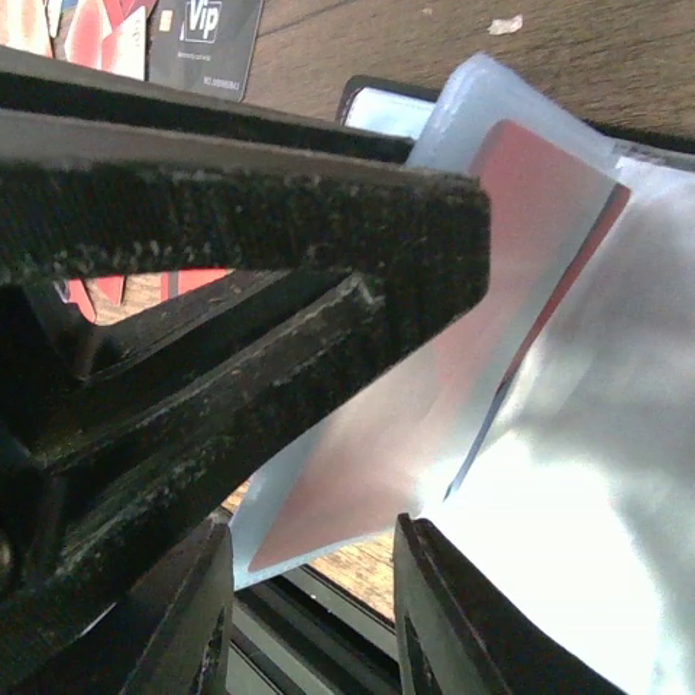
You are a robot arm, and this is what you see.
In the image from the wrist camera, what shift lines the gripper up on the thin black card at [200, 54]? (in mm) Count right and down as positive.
[-46, -83]
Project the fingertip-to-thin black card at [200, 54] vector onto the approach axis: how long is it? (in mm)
187
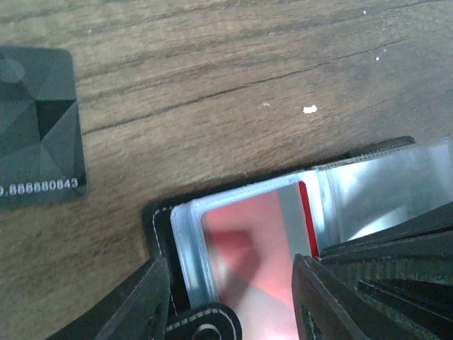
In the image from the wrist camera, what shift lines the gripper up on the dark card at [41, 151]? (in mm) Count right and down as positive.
[-65, -38]
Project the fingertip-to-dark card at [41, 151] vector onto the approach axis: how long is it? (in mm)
16
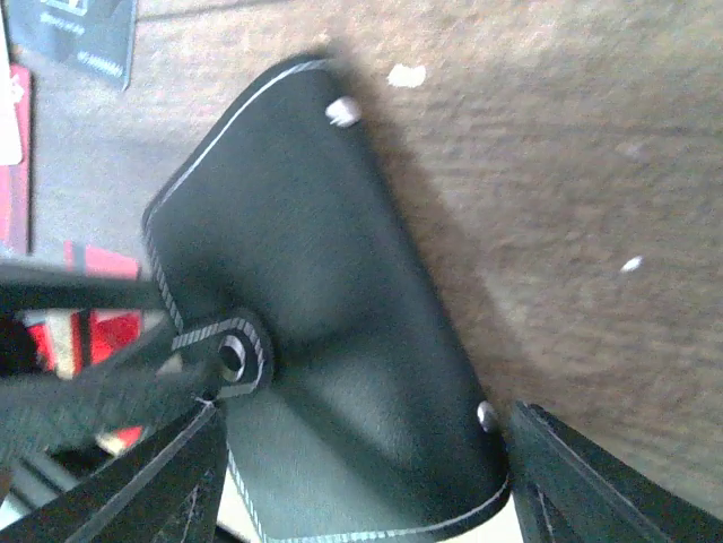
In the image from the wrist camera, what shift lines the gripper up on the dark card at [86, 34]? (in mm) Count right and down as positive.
[-102, -82]
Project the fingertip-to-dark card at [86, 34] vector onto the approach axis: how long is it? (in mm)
107
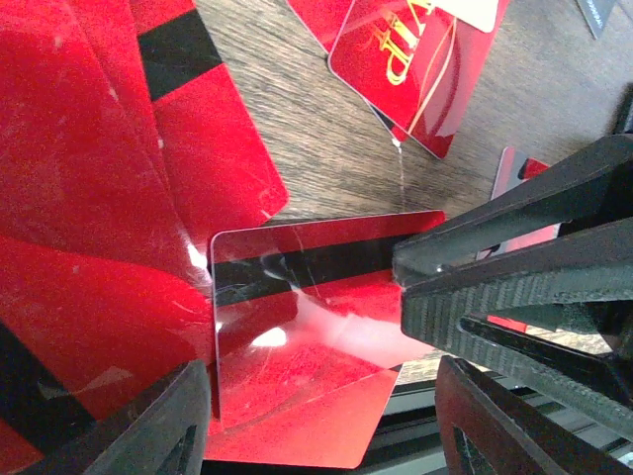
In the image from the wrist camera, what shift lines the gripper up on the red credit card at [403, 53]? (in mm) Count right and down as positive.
[24, -74]
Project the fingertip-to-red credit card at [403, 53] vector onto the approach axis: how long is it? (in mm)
54
